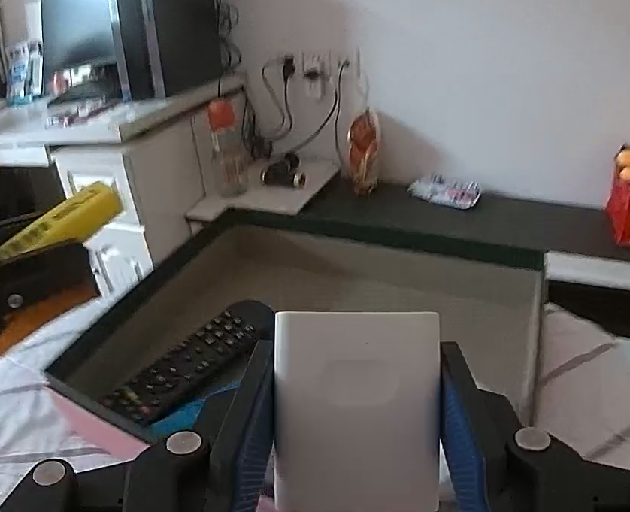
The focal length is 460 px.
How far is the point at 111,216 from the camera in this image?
174 mm

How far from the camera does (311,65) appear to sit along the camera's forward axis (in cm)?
125.1

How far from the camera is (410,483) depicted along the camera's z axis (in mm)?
97

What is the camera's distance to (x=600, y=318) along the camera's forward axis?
87.8 cm

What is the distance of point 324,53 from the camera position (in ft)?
3.987

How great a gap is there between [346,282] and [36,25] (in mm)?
2072

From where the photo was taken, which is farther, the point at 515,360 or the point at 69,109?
the point at 69,109

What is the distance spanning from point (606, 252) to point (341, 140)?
79.2 centimetres

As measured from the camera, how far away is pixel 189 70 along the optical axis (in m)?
1.157

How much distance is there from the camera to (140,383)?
29.2 cm

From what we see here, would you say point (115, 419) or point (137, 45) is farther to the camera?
point (137, 45)

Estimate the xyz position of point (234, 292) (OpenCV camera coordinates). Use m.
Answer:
(-0.068, 0.031, 0.390)

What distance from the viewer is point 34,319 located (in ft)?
0.446

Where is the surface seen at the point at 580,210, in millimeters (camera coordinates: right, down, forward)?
(705, -117, 1087)

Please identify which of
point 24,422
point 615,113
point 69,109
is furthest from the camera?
point 69,109

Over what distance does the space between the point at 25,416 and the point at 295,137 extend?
119.6 cm

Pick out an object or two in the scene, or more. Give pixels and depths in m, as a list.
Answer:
- white plug adapter (359, 413): 0.101 m
- grey tray (386, 266): 0.374 m
